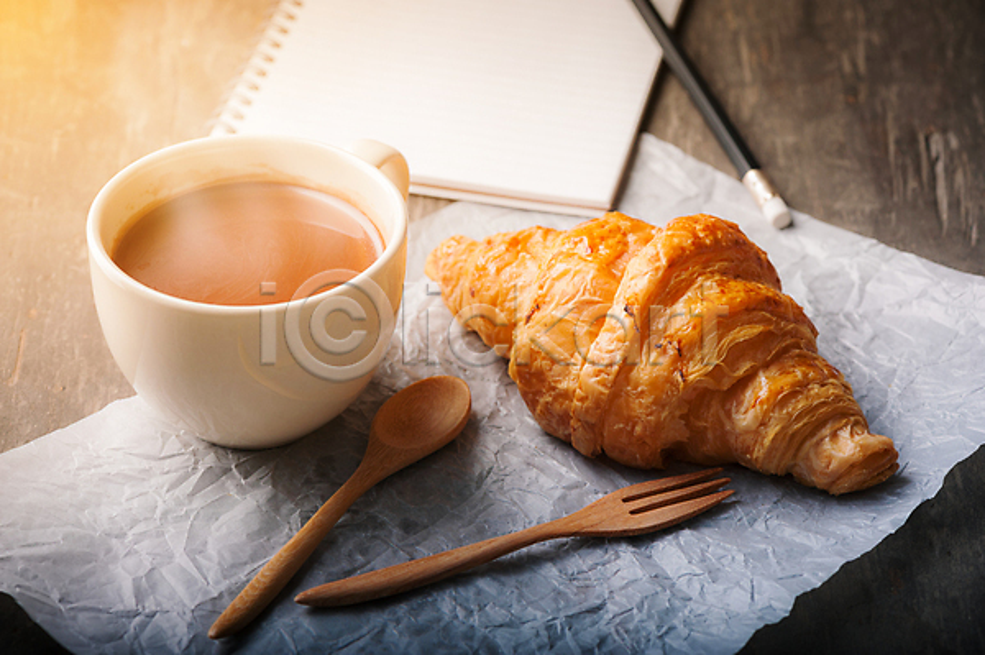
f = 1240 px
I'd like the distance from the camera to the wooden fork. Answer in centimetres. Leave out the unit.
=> 35
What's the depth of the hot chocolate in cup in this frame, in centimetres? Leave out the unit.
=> 32
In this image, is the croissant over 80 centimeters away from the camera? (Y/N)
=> N
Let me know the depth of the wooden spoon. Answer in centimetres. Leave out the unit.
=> 37
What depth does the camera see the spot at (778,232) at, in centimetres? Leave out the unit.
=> 47
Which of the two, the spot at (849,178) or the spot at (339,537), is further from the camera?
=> spot at (849,178)
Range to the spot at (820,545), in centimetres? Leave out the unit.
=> 35
